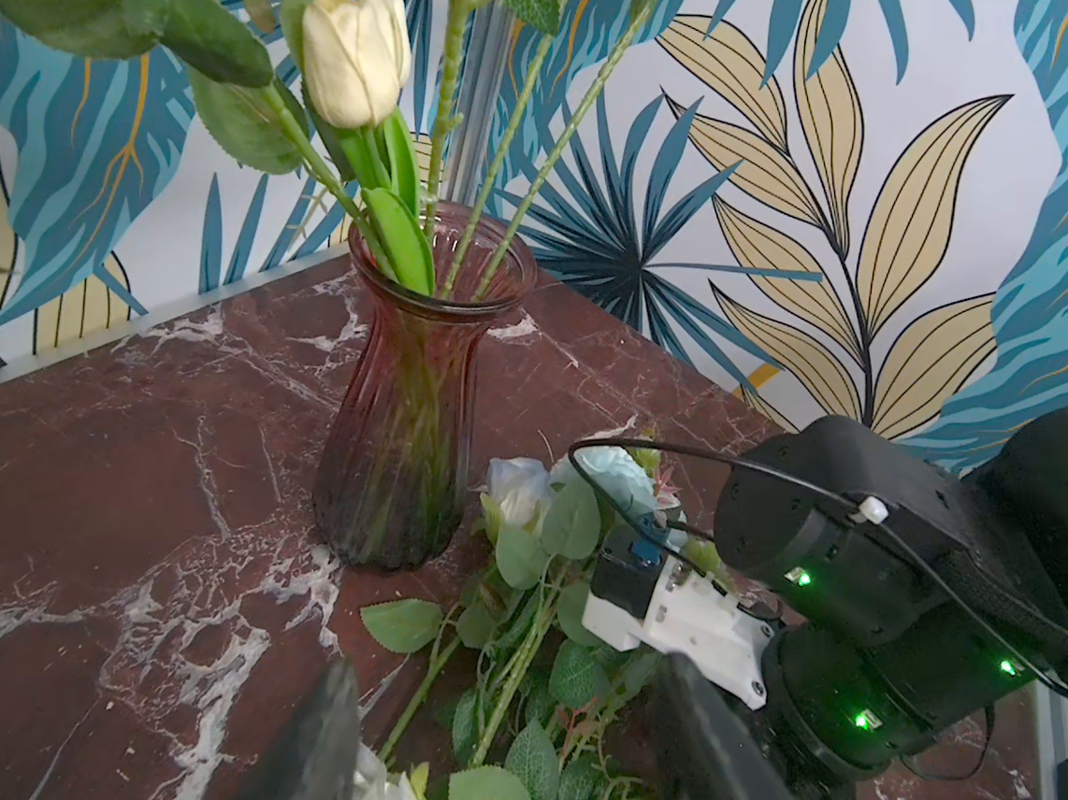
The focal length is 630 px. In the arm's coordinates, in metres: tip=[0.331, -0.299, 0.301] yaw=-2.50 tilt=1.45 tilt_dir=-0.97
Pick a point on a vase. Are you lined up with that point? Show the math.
Vase: pixel (391, 485)
Going straight down, the gripper lands: below the image
Error right in the image: about -0.015 m
Error up in the image: about 0.209 m
Image right, in the arm's axes = (cos(yaw), sin(yaw)) = (cos(-2.50), sin(-2.50)) = (-0.801, -0.598)
Image up, in the arm's axes = (-sin(yaw), cos(yaw)) = (0.598, -0.801)
Move = error right * image right + error up * image up = -0.015 * (-0.801, -0.598) + 0.209 * (0.598, -0.801) = (0.137, -0.158) m
New position = tip + move = (0.331, -0.299) + (0.137, -0.158) = (0.468, -0.457) m
Length of the move = sqrt(0.137^2 + (-0.158)^2) = 0.209 m
Lined up (within 0.02 m)? 0.209 >= 0.02, so no
